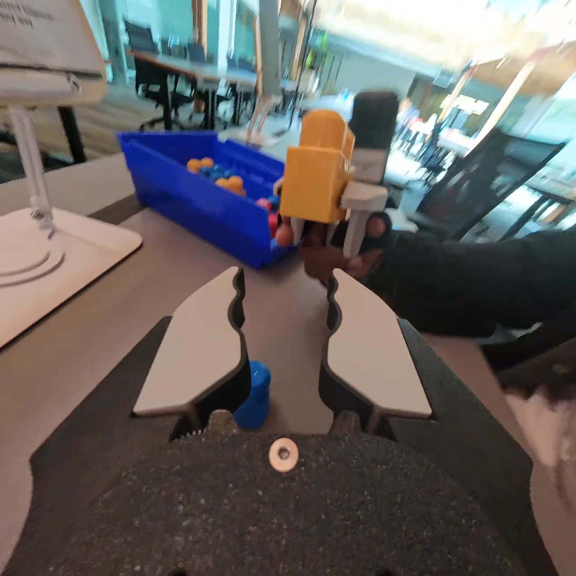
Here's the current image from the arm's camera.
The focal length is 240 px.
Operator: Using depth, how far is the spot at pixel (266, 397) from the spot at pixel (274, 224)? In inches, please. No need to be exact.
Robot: 10 inches
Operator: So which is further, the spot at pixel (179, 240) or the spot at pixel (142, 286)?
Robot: The spot at pixel (179, 240)
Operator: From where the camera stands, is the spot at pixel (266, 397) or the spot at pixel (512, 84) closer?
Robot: The spot at pixel (266, 397)
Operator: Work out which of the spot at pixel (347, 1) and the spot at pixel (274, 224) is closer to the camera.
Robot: The spot at pixel (274, 224)
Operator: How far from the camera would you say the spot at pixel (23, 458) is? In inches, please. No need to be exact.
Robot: 6 inches
